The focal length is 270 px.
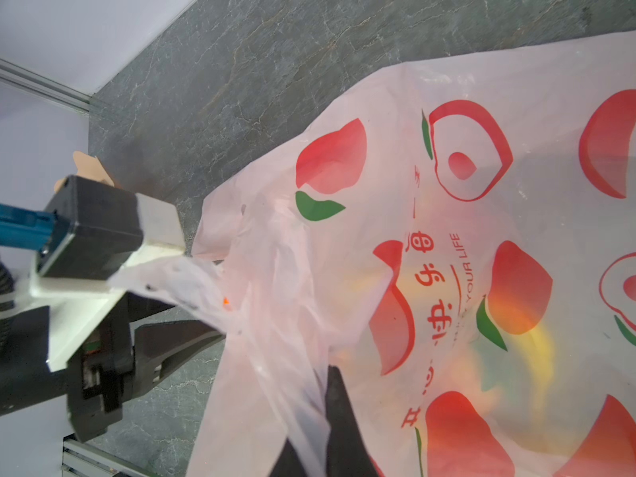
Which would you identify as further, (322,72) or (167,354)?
(322,72)

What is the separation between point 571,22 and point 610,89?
0.060 m

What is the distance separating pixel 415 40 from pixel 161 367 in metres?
0.326

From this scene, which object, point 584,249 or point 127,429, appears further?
point 127,429

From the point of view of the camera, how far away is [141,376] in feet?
0.483

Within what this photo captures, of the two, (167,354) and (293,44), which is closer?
(167,354)

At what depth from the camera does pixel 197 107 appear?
0.412 meters

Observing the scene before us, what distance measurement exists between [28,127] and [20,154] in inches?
2.28

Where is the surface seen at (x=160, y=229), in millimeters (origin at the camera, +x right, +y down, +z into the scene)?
(-66, -3, 112)

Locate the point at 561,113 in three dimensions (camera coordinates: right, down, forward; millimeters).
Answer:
(178, -85, 194)

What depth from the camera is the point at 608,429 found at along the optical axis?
163mm

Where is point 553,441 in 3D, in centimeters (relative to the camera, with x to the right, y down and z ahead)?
(15.2, 12.2, 17.5)

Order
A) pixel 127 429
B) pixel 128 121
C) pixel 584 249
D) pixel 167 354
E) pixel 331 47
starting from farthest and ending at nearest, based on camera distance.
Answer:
pixel 128 121
pixel 127 429
pixel 331 47
pixel 584 249
pixel 167 354

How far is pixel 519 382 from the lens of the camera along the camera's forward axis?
7.45 inches

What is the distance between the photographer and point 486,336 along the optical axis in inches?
8.01

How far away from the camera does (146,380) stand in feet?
0.498

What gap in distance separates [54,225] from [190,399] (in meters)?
0.356

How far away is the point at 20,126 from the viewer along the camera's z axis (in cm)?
55.6

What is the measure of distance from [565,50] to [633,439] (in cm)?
24.4

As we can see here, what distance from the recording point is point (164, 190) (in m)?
0.440

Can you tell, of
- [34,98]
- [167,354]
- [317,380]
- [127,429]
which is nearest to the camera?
[317,380]

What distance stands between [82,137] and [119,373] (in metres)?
0.749

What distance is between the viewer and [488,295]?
206 mm
